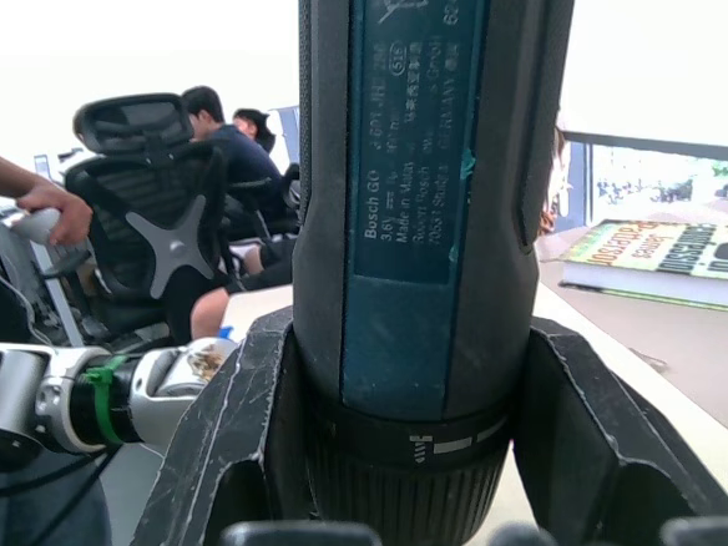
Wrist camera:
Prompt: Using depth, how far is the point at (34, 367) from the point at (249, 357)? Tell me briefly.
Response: Around 12.3 inches, point to point.

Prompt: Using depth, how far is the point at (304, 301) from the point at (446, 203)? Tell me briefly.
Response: Around 1.0 inches, point to point.

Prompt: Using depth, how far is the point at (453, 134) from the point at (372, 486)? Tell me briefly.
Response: Around 2.1 inches, point to point.

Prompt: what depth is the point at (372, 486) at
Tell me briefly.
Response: About 3.0 inches.

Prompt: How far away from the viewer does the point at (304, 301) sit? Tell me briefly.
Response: I'd say 2.8 inches.

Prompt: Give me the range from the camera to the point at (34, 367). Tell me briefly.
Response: Around 12.3 inches.

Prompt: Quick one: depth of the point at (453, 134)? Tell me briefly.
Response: It's roughly 2.3 inches from the lens.

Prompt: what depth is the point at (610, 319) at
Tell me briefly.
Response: 18.7 inches, roughly.

